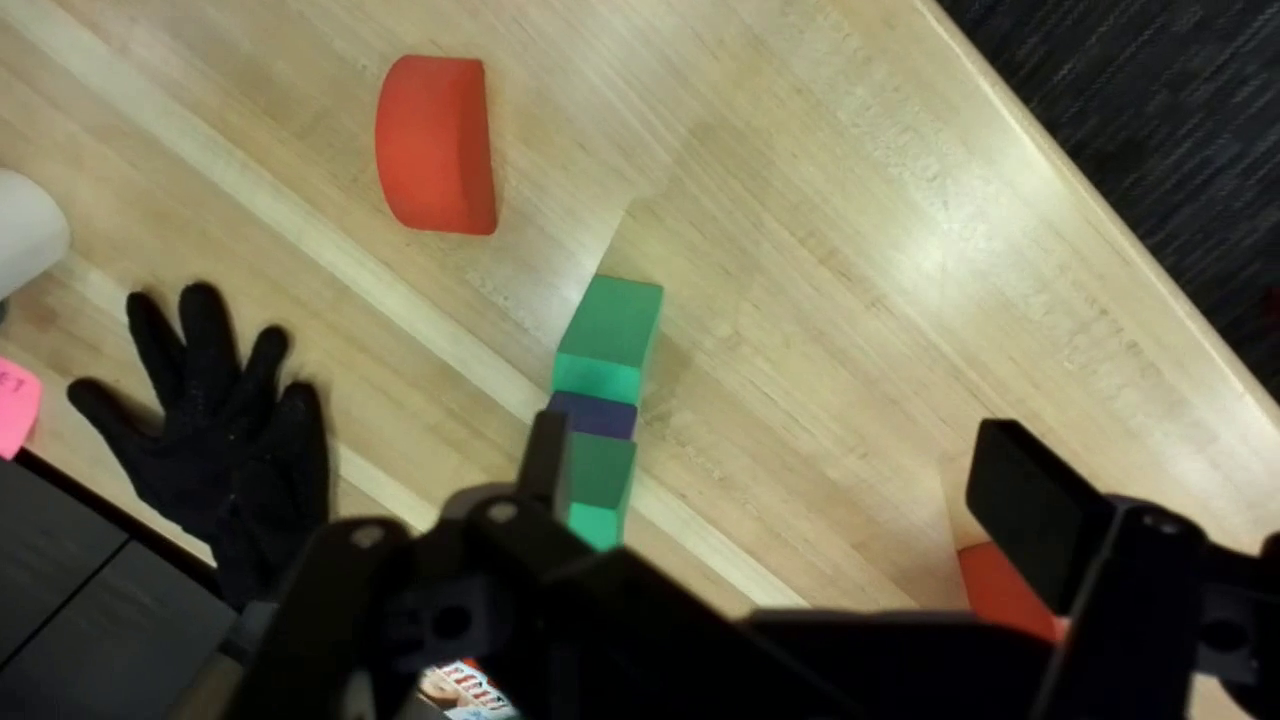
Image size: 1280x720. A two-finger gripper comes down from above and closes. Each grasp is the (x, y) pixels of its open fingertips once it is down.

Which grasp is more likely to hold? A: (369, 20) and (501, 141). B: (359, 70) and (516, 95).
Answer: B

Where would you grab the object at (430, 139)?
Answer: [[362, 64], [520, 209]]

